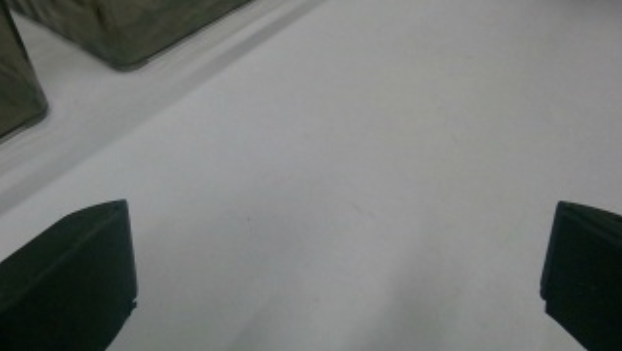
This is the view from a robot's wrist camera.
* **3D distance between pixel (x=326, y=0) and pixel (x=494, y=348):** 8.7 in
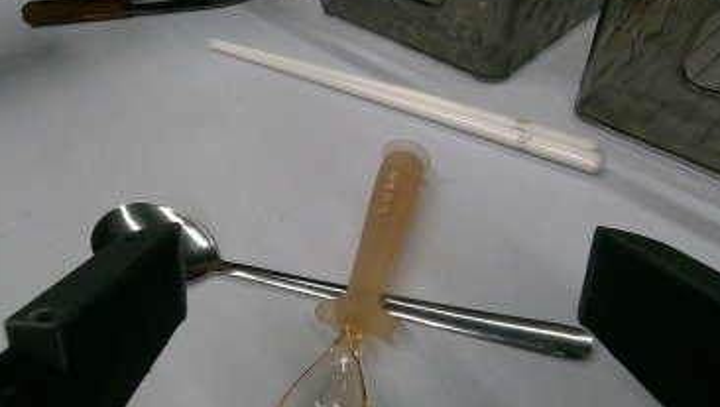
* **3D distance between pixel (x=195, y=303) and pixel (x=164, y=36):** 9.5 in
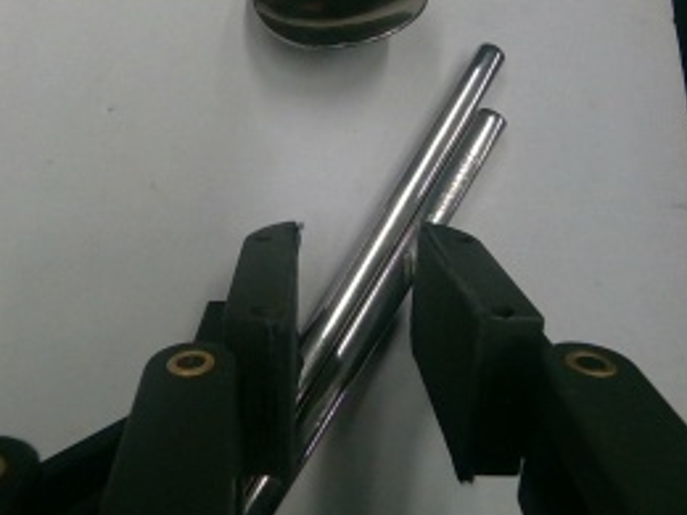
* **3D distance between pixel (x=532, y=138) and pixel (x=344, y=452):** 3.1 in
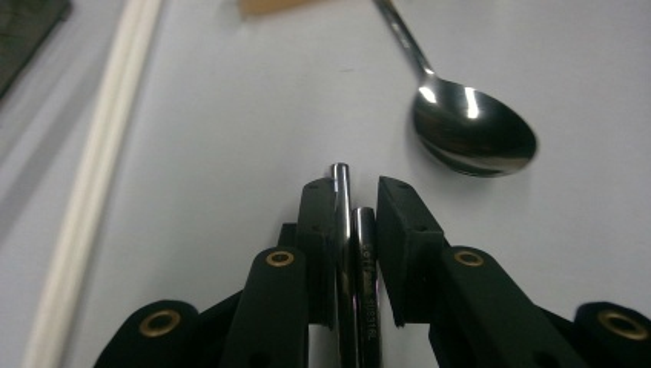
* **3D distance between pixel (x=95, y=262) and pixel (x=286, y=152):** 2.9 in
